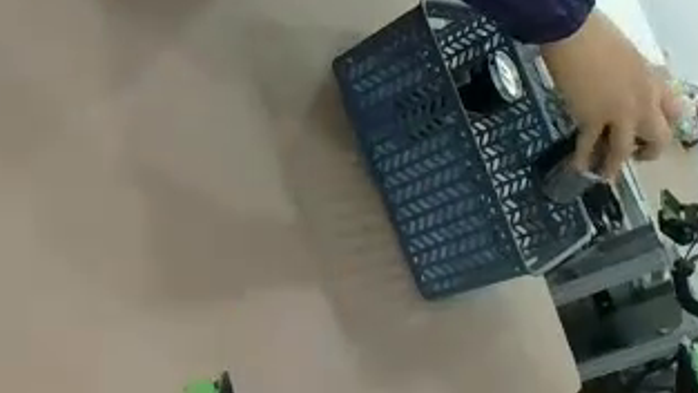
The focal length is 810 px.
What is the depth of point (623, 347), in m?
2.589
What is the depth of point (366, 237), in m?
0.781
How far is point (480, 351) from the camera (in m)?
0.876
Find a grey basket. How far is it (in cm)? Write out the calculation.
Location: (476, 222)
Edges: (412, 12), (521, 273)
Size in the image = sqrt((521 - 412)**2 + (273 - 12)**2) = 283 px
Physical size ~ 27.3 cm
Distance from the camera = focal length * physical size / size in the image = 810 * 27.3 / 283 = 78.1 cm
